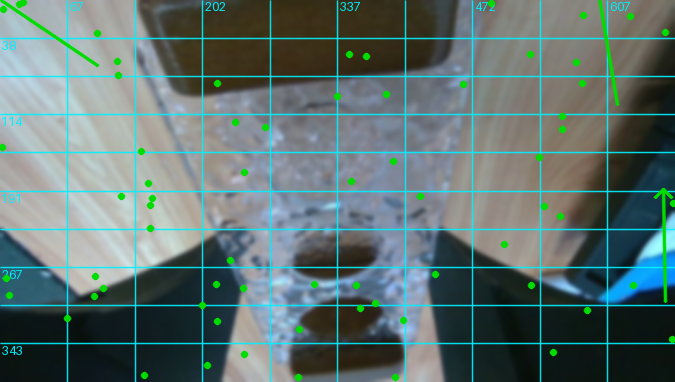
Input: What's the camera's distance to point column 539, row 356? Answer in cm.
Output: 6.2 cm
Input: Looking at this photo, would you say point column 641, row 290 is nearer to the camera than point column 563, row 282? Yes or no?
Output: yes
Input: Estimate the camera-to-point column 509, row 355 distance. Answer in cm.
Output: 7.0 cm
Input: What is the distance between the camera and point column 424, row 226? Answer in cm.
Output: 11.2 cm
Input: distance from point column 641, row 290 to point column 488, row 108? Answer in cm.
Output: 14.7 cm
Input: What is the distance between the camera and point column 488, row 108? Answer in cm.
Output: 17.0 cm
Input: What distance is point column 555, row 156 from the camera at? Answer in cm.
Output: 19.3 cm
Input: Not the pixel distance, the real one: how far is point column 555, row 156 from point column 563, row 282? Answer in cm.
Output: 13.6 cm
